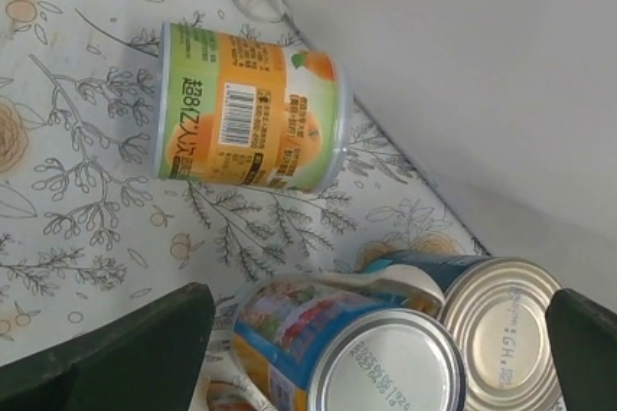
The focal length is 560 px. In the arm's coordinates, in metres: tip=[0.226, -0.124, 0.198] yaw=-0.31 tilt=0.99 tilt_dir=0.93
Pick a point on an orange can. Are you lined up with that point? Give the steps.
Orange can: at (251, 108)
Spot straight below the gripper: (230, 269)
Gap right in the image ≈ -0.006 m (as if seen from straight overhead; perspective puts the point's pixel right of the landing spot)
Gap up in the image ≈ 0.075 m
Image right, in the arm's axes = (cos(yaw), sin(yaw)) = (cos(-0.31), sin(-0.31)) = (0.952, -0.305)
Image up, in the arm's axes = (-sin(yaw), cos(yaw)) = (0.305, 0.952)
Move = gap right * image right + gap up * image up = -0.006 * (0.952, -0.305) + 0.075 * (0.305, 0.952) = (0.017, 0.073) m
Target = tip + move = (0.226, -0.124) + (0.017, 0.073) = (0.243, -0.051) m
Distance to move = sqrt(0.017^2 + 0.073^2) = 0.075 m
Lined up (within 0.02 m)? 0.075 >= 0.02, so no
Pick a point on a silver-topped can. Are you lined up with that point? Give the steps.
Silver-topped can: at (355, 379)
Spot straight below the gripper: (230, 269)
Gap right in the image ≈ 0.016 m
Gap up in the image ≈ -0.034 m
Image right, in the arm's axes = (cos(yaw), sin(yaw)) = (cos(-0.31), sin(-0.31)) = (0.952, -0.305)
Image up, in the arm's axes = (-sin(yaw), cos(yaw)) = (0.305, 0.952)
Move = gap right * image right + gap up * image up = 0.016 * (0.952, -0.305) + (-0.034) * (0.305, 0.952) = (0.005, -0.037) m
Target = tip + move = (0.226, -0.124) + (0.005, -0.037) = (0.231, -0.161) m
Distance to move = sqrt(0.005^2 + (-0.037)^2) = 0.037 m
Lined up (within 0.02 m)? 0.037 >= 0.02, so no
